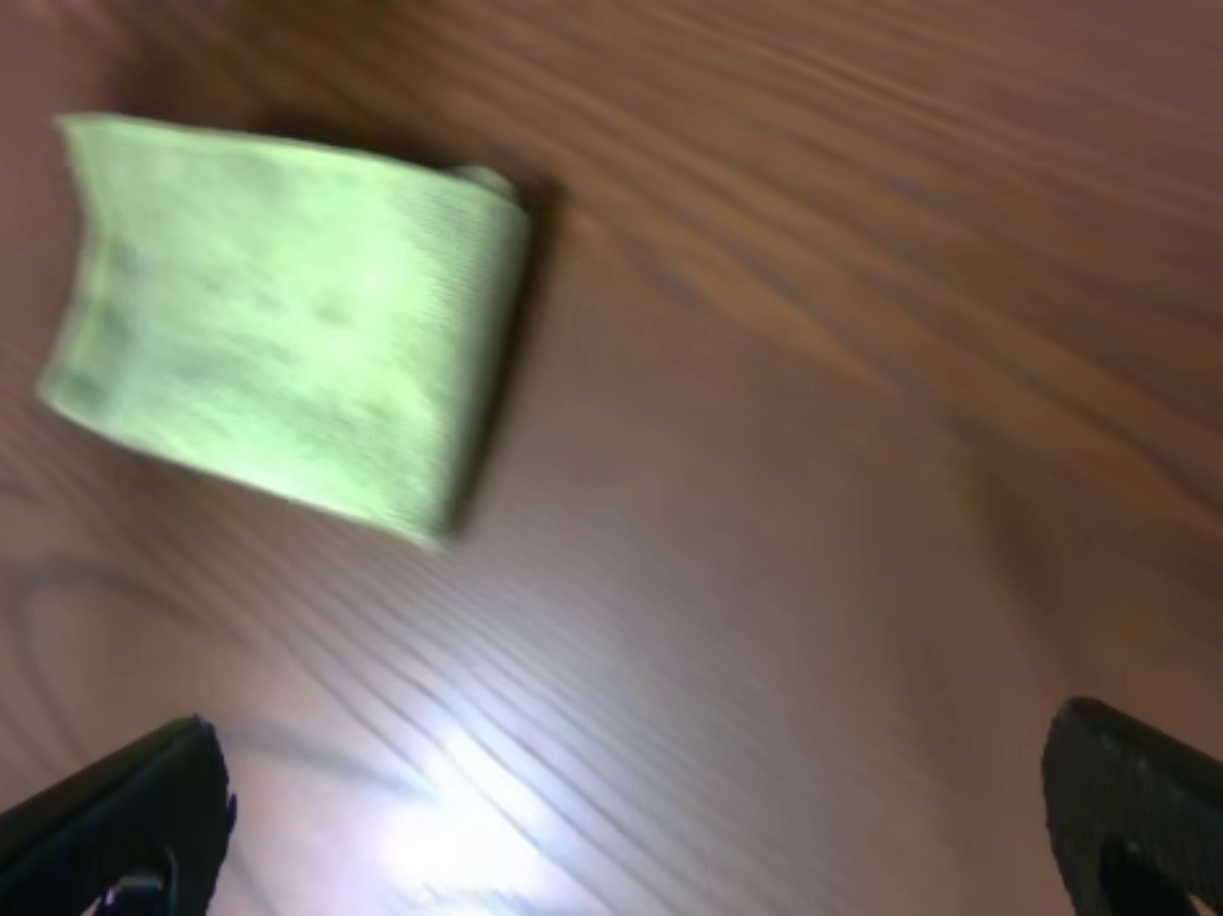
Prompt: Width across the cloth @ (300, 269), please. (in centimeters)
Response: 11.0 cm.

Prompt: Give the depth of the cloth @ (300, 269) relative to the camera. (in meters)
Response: 0.271 m.

